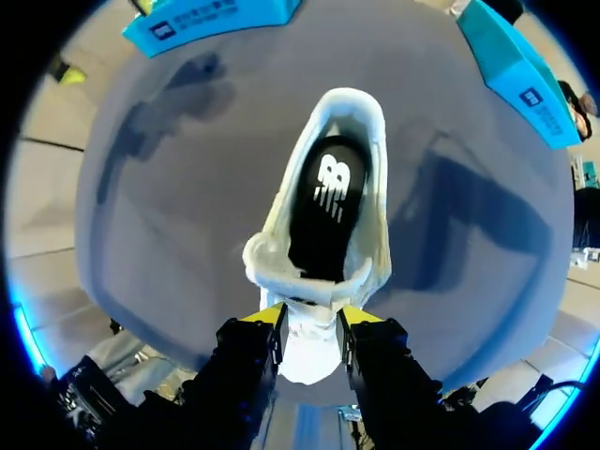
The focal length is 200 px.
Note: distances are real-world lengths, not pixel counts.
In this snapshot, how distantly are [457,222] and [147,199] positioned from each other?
17.99 inches

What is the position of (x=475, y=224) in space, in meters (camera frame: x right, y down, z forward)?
(0.236, -0.009, 0.214)

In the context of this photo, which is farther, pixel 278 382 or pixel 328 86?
pixel 278 382

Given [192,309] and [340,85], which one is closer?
[340,85]

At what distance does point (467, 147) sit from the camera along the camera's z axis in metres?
0.208

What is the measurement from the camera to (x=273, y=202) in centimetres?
22.1

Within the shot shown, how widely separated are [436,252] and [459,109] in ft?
0.770

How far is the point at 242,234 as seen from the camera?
224mm

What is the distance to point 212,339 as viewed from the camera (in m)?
0.236

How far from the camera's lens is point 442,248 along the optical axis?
0.218m

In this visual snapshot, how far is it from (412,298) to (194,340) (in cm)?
33.2

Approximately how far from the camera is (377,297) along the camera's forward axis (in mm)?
224

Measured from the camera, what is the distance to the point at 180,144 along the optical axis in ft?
0.719

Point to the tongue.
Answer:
[309, 354]

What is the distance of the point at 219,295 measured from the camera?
23.0 centimetres

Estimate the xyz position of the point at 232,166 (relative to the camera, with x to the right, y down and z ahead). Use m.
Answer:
(-0.098, -0.079, 0.219)

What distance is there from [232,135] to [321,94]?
0.125 m
